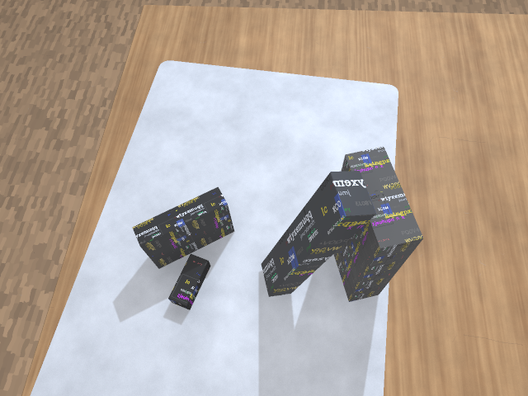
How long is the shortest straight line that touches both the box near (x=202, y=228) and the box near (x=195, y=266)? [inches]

0.3

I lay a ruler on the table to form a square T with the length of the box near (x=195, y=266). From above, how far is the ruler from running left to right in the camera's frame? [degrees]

26

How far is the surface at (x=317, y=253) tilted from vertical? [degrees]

0

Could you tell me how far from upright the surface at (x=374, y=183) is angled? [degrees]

90

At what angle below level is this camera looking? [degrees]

63

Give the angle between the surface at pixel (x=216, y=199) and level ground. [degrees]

0

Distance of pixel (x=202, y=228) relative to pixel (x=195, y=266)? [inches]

1.9

